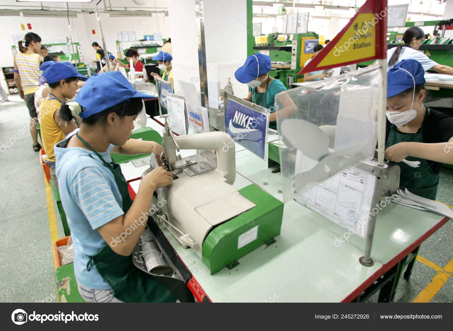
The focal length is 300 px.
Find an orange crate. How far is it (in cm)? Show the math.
Position in the image: (44, 165)
Opposite edges: (40, 149), (49, 182)
Size in the image = sqrt((49 - 40)^2 + (182 - 149)^2) = 34 px
Real size: about 26.3 cm
Depth = focal length * real size / size in the image = 300 * 26.3 / 34 = 232.1 cm
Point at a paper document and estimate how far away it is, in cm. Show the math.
Position in the image: (341, 197)
Opposite edges: (296, 168), (369, 211)
Size in the image = sqrt((369 - 296)^2 + (211 - 168)^2) = 85 px
Real size: about 31.2 cm
Depth = focal length * real size / size in the image = 300 * 31.2 / 85 = 110.1 cm
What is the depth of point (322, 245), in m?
1.10
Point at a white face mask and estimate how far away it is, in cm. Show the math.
Position in the image: (405, 114)
Opposite edges: (397, 127), (415, 80)
Size in the image = sqrt((415 - 397)^2 + (127 - 80)^2) = 50 px
Real size: about 20.4 cm
Depth = focal length * real size / size in the image = 300 * 20.4 / 50 = 122.4 cm
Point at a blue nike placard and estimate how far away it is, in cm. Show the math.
Position in the image: (247, 127)
Opposite edges: (228, 100), (267, 156)
Size in the image = sqrt((267 - 228)^2 + (156 - 100)^2) = 68 px
Real size: about 35.3 cm
Depth = focal length * real size / size in the image = 300 * 35.3 / 68 = 155.7 cm
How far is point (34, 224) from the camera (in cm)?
228.6
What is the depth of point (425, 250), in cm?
187.5
